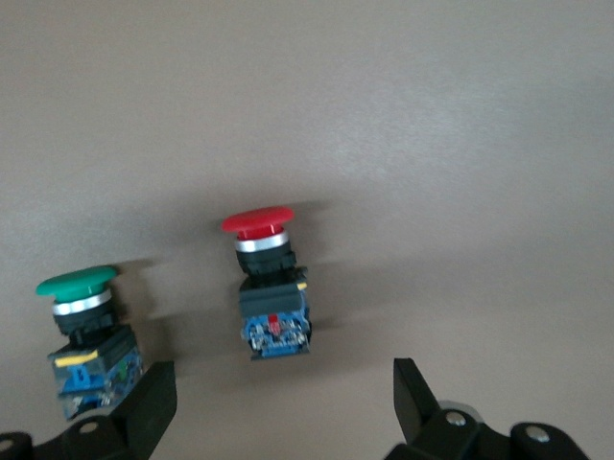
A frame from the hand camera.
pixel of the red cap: <257, 221>
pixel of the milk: milk not found
